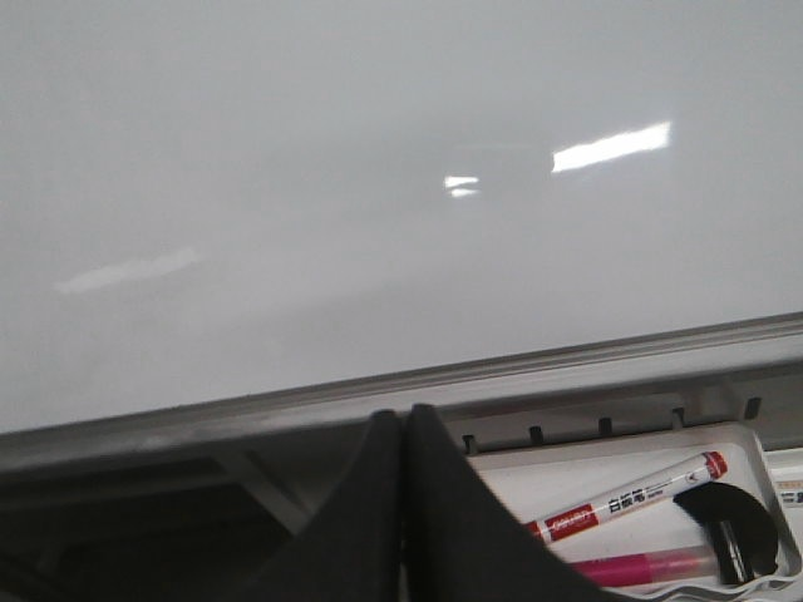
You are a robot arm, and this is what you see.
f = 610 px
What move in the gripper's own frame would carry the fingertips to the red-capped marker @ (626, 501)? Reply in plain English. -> 5.1 inches to the right, 6.6 inches down and 7.5 inches forward to get there.
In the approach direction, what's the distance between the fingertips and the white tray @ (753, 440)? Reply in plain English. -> I'd say 7.7 inches.
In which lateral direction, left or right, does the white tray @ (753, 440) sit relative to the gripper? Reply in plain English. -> Going by the photo, right.
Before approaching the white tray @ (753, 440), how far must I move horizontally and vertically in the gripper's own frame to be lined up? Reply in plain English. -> In the gripper's frame, pointing the fingers straight at the white tray @ (753, 440) calls for a shift of 7.8 inches to the right and 5.2 inches down.
